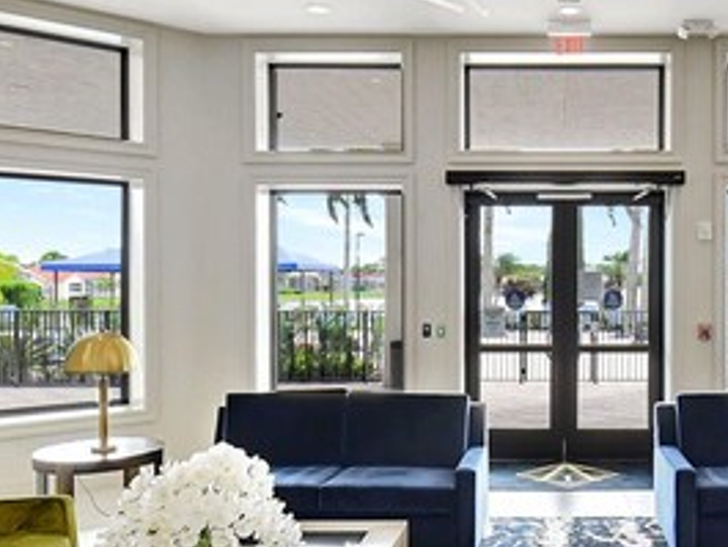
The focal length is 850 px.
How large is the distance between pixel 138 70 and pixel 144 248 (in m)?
1.29

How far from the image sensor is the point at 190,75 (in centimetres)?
675

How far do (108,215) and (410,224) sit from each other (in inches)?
84.5

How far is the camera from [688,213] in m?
6.03

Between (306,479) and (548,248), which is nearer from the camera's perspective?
(306,479)

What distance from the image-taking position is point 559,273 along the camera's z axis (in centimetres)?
660

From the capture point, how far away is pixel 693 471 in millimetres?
4271

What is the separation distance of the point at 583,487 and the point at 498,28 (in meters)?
3.36

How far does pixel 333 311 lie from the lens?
684 cm

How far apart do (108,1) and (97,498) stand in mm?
3306

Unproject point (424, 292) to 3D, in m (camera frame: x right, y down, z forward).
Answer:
(0.48, 0.15, 6.46)

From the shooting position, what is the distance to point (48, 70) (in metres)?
6.59

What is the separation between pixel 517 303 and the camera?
21.9 ft

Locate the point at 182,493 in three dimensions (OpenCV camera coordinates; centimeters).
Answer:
(-54, 70, 285)

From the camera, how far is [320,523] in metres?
4.07

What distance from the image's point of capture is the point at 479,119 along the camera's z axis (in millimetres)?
6645

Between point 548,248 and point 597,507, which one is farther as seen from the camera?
point 548,248

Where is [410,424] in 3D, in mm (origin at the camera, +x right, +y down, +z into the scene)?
(302, 919, 5200)

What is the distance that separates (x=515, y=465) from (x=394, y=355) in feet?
4.30

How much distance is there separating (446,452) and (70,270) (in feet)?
10.3
